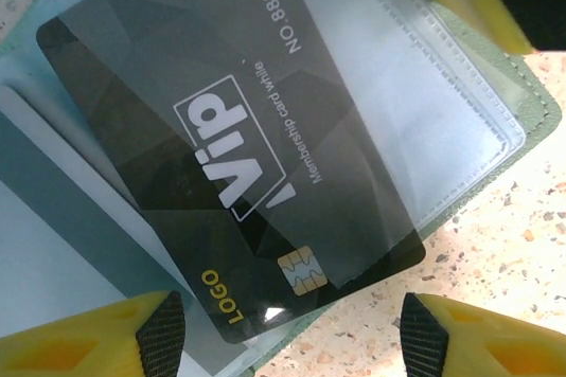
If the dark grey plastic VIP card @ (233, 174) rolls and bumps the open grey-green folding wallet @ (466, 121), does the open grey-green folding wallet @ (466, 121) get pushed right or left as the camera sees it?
right
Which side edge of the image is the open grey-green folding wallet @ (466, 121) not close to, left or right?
left
